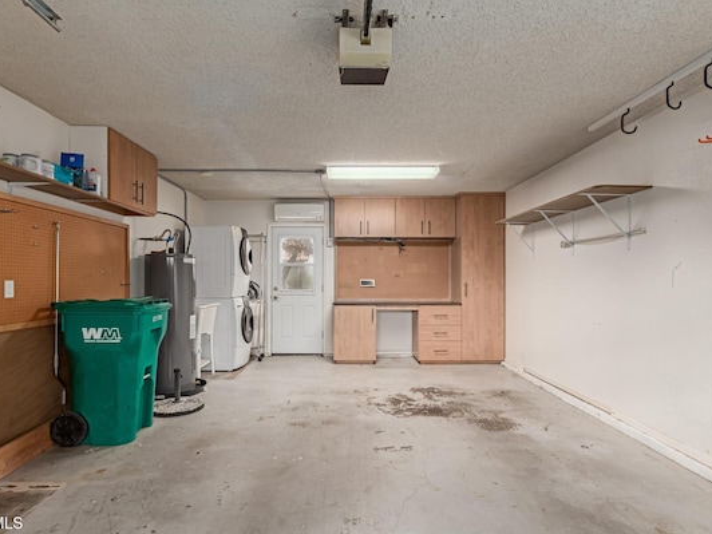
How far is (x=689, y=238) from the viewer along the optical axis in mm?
2717

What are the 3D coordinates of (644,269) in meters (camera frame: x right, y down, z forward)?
(2.21, 0.02, 3.12)

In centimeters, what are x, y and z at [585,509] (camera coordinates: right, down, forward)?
(124, 131, 222)

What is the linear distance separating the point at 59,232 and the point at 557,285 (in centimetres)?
470

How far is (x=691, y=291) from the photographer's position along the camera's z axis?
2.71 m

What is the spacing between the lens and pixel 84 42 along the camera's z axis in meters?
2.20

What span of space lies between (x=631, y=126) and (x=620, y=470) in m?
2.59

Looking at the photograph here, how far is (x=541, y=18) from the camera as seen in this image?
6.47 ft

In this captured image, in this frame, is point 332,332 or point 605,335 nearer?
point 605,335

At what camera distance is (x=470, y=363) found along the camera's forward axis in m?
6.01

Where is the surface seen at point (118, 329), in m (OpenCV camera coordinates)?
(-1.72, 0.45, 2.95)

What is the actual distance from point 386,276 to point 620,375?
379cm

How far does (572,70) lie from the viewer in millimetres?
2468

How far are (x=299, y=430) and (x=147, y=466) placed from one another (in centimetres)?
112

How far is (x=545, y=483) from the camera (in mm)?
2485

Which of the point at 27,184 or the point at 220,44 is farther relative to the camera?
the point at 27,184

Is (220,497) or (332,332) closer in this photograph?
(220,497)

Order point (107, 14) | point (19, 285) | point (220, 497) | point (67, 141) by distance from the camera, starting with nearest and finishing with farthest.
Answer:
point (107, 14) → point (220, 497) → point (19, 285) → point (67, 141)

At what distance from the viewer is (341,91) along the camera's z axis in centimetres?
276

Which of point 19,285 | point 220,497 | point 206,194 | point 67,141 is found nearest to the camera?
point 220,497

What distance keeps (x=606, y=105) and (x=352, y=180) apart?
2.83m

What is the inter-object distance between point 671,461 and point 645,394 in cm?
48

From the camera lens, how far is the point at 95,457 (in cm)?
284
